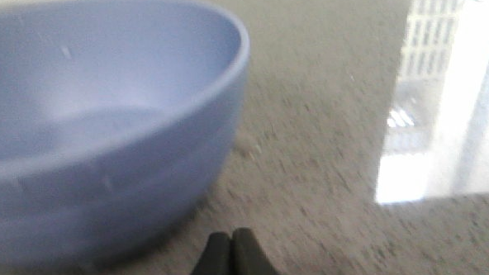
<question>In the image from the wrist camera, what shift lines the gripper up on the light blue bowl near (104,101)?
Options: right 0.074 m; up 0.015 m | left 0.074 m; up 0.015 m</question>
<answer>left 0.074 m; up 0.015 m</answer>
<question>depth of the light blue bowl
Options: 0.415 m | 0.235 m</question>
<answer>0.235 m</answer>
